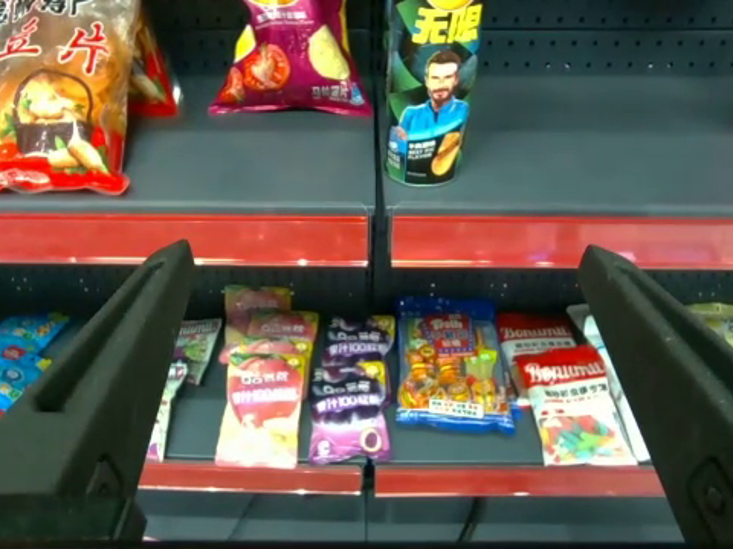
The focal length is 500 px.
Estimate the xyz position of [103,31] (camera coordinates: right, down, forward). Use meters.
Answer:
(-0.229, -0.212, 0.433)

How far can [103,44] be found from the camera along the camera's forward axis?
16.92 inches

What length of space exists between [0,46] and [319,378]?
54.0cm

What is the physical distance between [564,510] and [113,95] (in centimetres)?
105.4

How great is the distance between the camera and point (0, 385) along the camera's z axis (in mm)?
754

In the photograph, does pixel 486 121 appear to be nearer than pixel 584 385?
Yes

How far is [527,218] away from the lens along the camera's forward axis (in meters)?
0.39

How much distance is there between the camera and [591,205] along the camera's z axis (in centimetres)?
39.8

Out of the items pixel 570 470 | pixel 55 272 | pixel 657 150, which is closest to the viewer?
pixel 657 150

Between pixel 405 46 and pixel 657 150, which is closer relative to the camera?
pixel 405 46

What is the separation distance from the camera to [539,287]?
34.18 inches

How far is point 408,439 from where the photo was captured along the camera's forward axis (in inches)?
27.06

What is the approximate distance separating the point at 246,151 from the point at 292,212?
0.12m

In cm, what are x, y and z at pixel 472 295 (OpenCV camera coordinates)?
(18.1, 3.6, 86.8)

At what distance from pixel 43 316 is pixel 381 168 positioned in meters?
0.74

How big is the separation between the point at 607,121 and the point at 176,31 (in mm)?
496

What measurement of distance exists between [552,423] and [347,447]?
286 millimetres

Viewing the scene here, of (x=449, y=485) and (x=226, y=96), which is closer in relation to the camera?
(x=226, y=96)

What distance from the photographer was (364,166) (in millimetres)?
447

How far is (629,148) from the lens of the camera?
48.2 centimetres

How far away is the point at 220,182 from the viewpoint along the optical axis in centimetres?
42.1

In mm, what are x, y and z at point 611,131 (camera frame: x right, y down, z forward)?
(244, -142, 509)

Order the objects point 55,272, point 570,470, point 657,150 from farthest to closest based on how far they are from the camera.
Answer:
point 55,272, point 570,470, point 657,150
